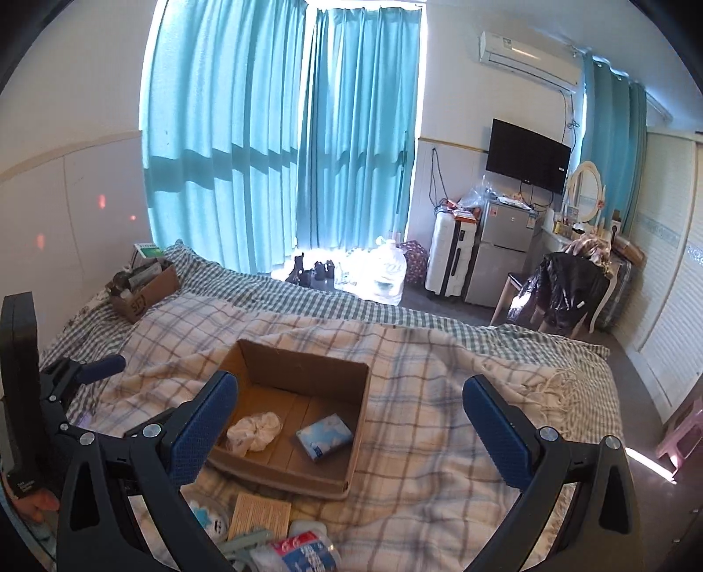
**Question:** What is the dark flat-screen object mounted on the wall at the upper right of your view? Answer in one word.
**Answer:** Television

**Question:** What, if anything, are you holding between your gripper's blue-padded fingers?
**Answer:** I am not holding anything between my fingers.

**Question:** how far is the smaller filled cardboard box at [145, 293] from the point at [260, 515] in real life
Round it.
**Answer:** Measured point to point, the point at [260, 515] and the smaller filled cardboard box at [145, 293] are 63 cm apart.

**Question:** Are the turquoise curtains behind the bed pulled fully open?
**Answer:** No, they are mostly closed.

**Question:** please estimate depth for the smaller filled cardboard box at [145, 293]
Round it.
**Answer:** The camera is separated from the smaller filled cardboard box at [145, 293] by 58 cm.

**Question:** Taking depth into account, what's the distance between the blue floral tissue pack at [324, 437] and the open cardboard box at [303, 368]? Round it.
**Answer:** The open cardboard box at [303, 368] lies at a distance from the blue floral tissue pack at [324, 437] of about 11 cm.

